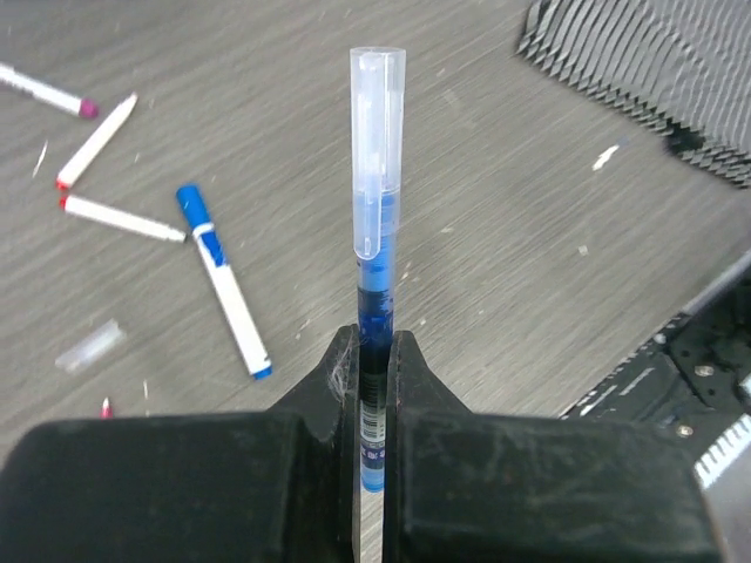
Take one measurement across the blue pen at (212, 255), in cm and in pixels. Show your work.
Physical span ~ 14.2 cm
Opposite edges: (184, 187), (263, 376)
Apparent span = sqrt((263 - 184)**2 + (376 - 187)**2) = 205 px
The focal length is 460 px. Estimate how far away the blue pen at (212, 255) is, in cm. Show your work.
Distance = focal length * physical span / apparent span = 460 * 14.2 / 205 = 31.9 cm
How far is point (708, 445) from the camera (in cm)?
39.1
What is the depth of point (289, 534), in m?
0.035
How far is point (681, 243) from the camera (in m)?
0.418
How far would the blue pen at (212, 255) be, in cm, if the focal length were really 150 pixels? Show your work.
Distance = focal length * physical span / apparent span = 150 * 14.2 / 205 = 10.4 cm
